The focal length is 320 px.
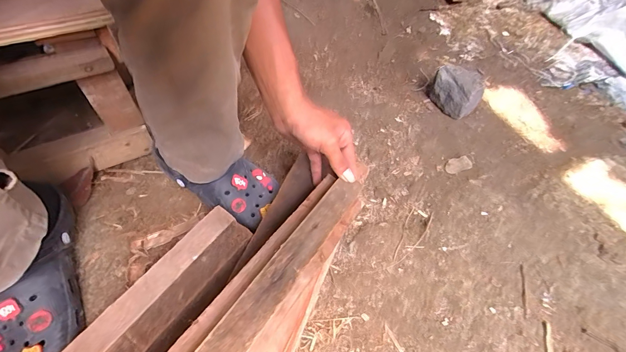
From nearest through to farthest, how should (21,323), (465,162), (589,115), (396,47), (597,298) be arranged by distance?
1. (21,323)
2. (597,298)
3. (465,162)
4. (589,115)
5. (396,47)

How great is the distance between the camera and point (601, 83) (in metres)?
0.762

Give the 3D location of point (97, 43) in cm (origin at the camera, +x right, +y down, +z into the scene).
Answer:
(-26.7, -16.4, 40.0)

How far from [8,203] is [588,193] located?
0.831 m

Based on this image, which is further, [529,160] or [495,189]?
[529,160]

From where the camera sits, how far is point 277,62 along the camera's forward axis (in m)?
0.376

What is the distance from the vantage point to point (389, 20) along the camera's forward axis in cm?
90.3

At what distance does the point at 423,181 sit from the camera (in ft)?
1.882

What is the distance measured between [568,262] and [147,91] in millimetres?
622

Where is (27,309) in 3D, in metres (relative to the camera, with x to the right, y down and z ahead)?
(-0.319, 0.149, 0.359)

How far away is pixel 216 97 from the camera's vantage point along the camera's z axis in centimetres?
30.7

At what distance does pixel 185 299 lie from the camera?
1.222ft

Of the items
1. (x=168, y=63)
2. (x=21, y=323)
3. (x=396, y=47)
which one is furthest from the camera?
(x=396, y=47)

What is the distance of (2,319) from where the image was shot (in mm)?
356

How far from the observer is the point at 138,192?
20.64 inches

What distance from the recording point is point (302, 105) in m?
0.380

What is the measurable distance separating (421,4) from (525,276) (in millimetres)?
776

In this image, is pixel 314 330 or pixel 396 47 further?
pixel 396 47

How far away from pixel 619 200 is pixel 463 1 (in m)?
0.695

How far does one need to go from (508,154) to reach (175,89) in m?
0.598

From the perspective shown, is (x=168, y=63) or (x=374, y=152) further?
(x=374, y=152)

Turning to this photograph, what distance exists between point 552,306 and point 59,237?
2.199 feet

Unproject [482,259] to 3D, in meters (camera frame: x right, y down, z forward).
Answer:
(0.258, 0.127, 0.489)
